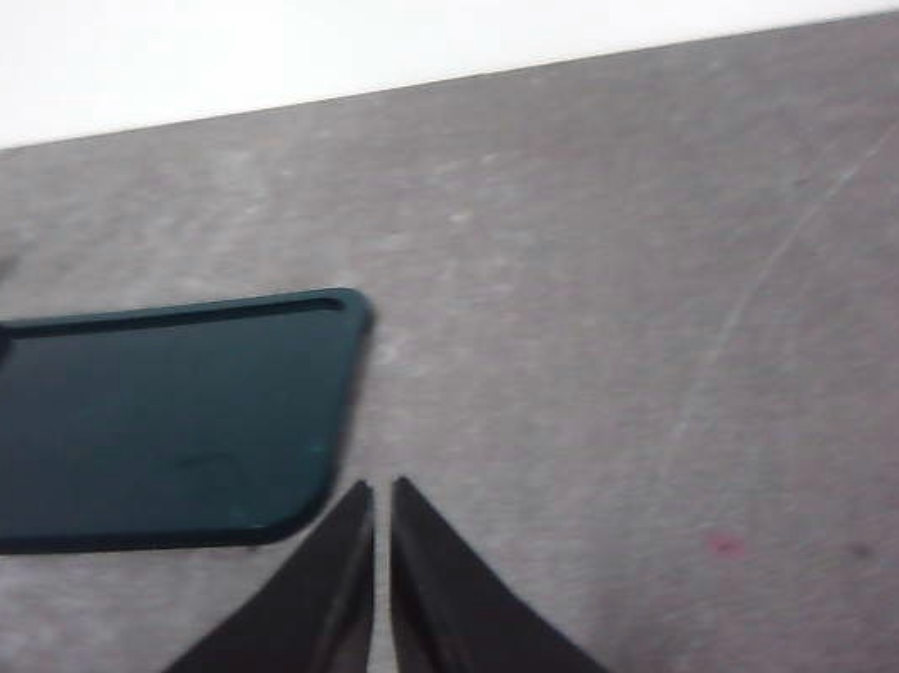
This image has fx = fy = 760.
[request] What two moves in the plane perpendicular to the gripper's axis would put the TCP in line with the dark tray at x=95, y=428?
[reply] Shift 13.0 centimeters to the left and 10.1 centimeters down.
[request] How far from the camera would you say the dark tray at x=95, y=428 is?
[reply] It's roughly 35.2 centimeters from the lens.
